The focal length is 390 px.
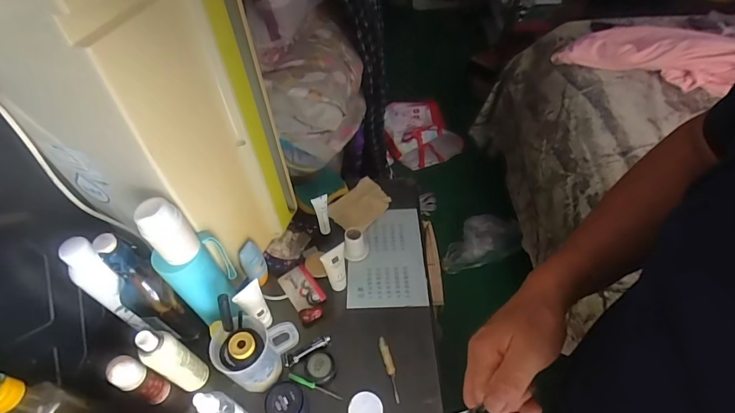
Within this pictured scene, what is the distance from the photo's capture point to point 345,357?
0.619 metres

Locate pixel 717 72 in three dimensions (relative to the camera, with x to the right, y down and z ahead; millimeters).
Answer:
(1009, -387, 1139)

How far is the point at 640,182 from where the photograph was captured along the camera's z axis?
0.390 metres

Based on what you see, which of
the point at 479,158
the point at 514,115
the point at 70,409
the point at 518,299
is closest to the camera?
the point at 518,299

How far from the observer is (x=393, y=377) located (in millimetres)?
601

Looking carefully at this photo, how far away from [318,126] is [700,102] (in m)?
1.152

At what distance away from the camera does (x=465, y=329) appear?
1.495 meters

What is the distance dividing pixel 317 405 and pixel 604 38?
138.1 centimetres

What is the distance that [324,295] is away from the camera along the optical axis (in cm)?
68.7

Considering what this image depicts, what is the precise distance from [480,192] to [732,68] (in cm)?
95.4

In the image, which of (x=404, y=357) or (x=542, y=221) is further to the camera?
(x=542, y=221)

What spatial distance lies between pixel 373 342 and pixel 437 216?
1.276 m

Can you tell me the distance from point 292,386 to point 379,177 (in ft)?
2.045

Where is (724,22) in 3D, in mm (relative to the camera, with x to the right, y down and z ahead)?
(1260, -651, 1394)

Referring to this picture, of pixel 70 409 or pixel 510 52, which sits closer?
pixel 70 409

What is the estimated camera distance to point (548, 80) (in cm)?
134.4

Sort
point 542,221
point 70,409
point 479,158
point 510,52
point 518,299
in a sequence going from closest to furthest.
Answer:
point 518,299, point 70,409, point 542,221, point 479,158, point 510,52

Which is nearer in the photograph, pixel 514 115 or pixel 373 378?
pixel 373 378

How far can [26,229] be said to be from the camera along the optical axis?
47.3 centimetres

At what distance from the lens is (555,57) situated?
1328 mm

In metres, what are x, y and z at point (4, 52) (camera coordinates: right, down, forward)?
(-0.379, -0.160, 0.397)

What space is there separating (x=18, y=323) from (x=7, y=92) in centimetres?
29.7

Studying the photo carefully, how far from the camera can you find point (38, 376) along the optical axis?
0.473 metres
